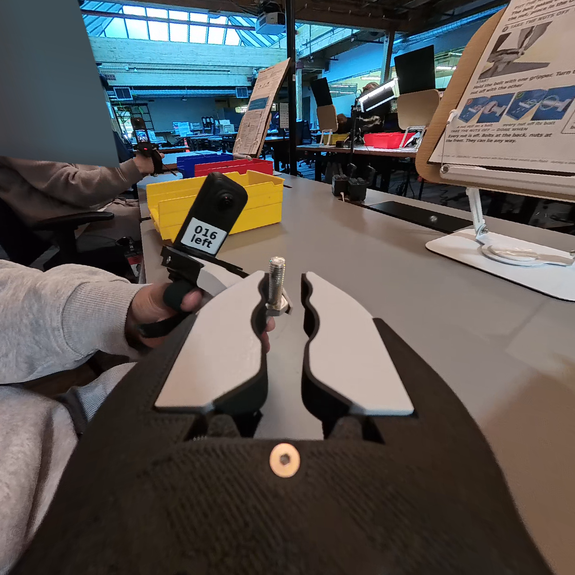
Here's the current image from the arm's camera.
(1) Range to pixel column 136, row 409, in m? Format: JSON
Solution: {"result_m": 0.063}
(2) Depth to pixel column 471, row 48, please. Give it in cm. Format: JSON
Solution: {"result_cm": 38.1}
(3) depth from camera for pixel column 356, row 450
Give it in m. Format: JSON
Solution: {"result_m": 0.052}
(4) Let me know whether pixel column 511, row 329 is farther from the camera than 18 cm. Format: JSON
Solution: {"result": true}
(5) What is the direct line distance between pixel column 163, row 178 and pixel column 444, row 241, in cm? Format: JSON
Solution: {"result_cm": 142.5}
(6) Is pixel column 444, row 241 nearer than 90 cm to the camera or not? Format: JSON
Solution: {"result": true}
